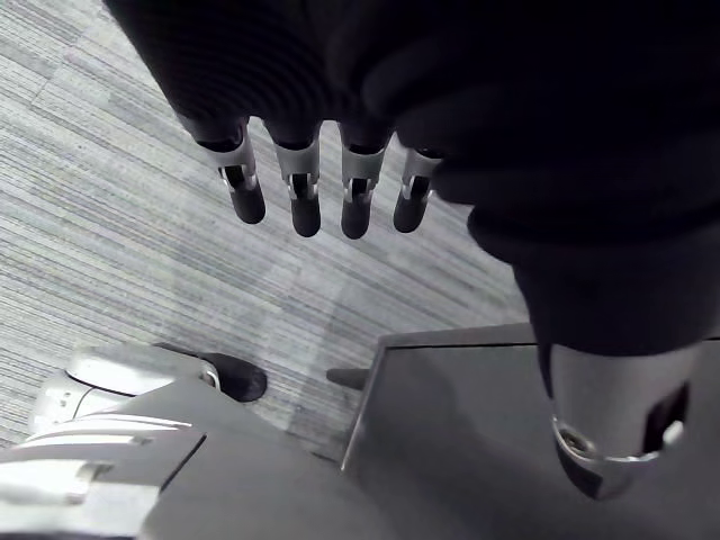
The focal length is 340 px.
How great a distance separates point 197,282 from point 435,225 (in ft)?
1.61

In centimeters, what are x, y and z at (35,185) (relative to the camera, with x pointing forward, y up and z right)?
(48.5, 13.9, -48.1)

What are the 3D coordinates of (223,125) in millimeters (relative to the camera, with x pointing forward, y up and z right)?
(87, 40, -37)

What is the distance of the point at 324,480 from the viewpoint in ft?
0.42

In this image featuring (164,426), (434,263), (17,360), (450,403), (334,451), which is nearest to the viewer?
(164,426)

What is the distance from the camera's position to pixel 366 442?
335 mm

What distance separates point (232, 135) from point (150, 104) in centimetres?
60.8

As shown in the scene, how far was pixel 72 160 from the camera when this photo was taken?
506 millimetres

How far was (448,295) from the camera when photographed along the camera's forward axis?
0.74 metres

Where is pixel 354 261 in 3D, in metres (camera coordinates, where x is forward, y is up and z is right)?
(0.666, 0.038, -0.026)

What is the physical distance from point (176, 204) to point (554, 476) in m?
0.60

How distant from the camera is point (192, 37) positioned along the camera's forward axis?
0.169 feet

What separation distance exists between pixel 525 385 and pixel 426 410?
0.10 metres

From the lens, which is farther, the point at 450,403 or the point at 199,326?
the point at 199,326

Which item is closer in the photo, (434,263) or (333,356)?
(333,356)

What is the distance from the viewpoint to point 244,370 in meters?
0.55

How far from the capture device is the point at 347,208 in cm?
16.0

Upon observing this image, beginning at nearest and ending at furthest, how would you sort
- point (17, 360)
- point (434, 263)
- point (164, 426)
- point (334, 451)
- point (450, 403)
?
point (164, 426)
point (450, 403)
point (17, 360)
point (334, 451)
point (434, 263)

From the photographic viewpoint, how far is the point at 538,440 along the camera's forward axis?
174 mm

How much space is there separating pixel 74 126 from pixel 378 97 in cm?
67.3

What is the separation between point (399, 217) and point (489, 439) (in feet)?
0.47

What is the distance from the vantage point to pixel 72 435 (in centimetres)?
10.5

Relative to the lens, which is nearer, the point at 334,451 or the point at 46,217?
the point at 46,217
